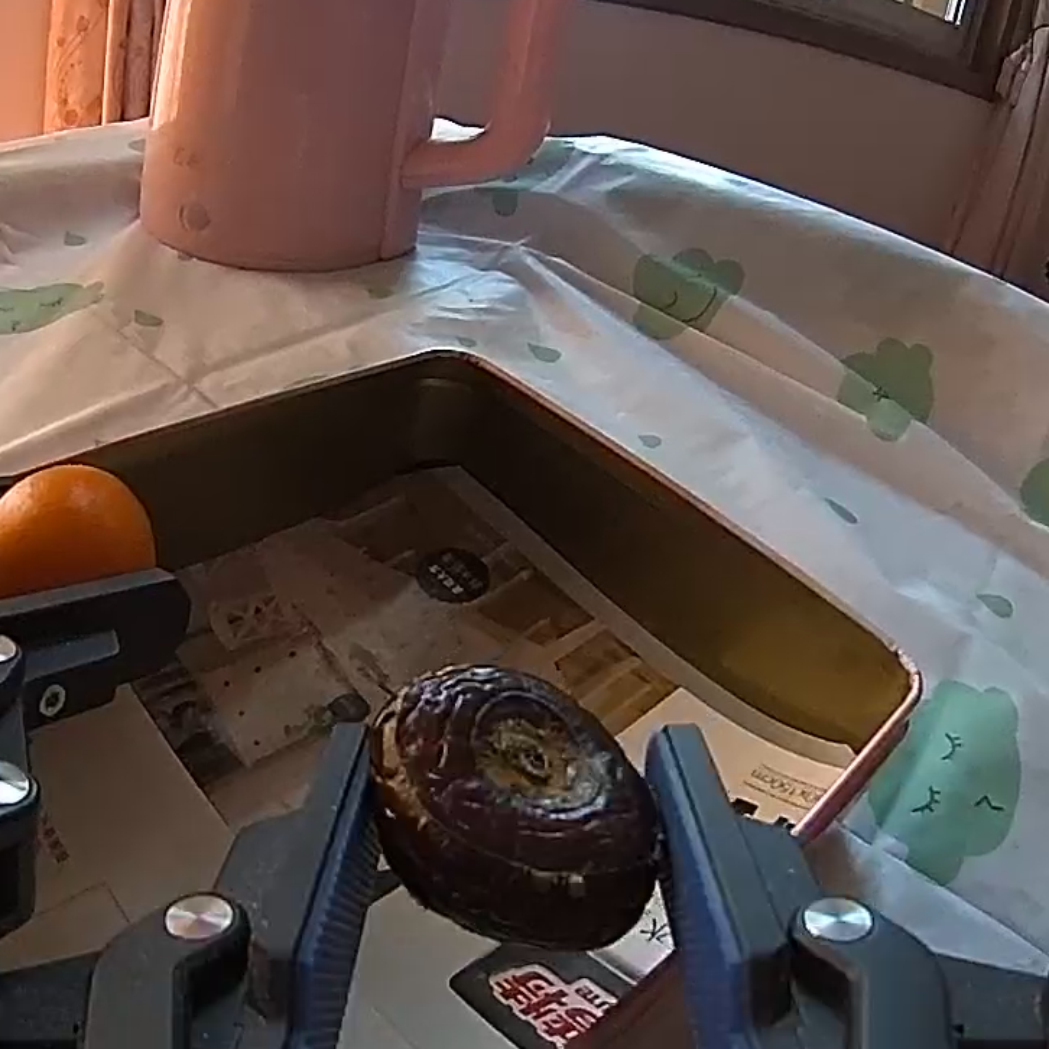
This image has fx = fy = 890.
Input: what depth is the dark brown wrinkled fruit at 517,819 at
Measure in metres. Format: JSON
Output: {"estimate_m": 0.097}
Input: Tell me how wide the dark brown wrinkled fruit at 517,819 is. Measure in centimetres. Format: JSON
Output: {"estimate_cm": 3.3}
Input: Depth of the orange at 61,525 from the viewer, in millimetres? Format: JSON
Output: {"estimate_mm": 135}
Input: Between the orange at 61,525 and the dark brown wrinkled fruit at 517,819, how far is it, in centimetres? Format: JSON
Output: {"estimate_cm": 9.1}
